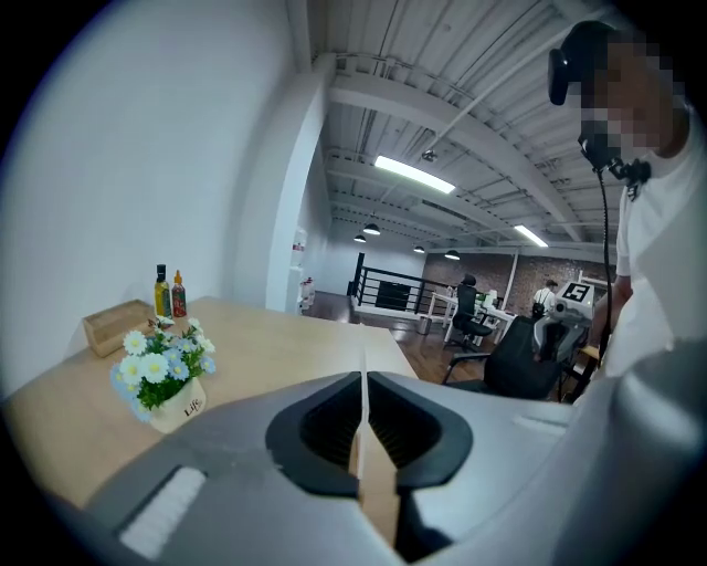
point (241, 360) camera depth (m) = 0.38
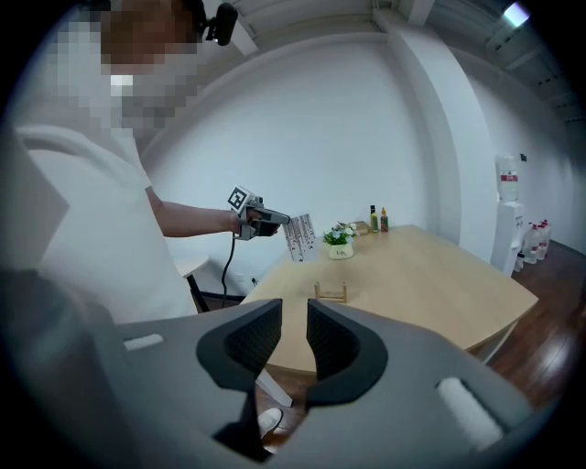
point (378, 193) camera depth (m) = 0.94
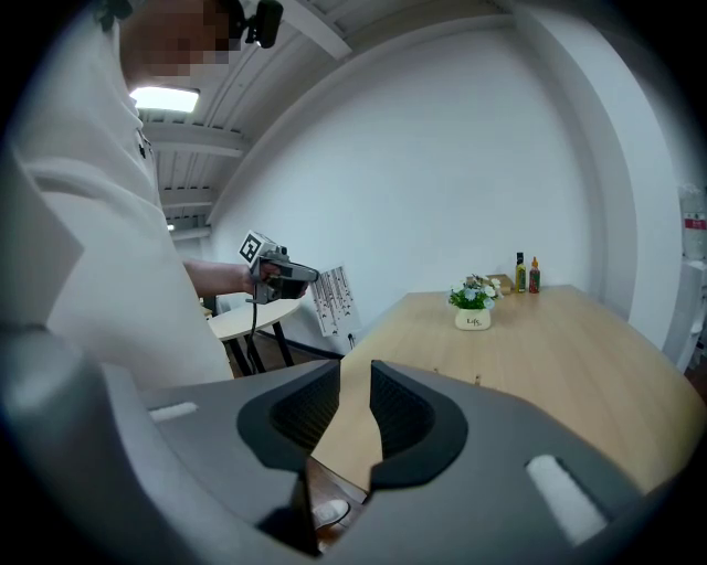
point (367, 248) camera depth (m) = 1.15
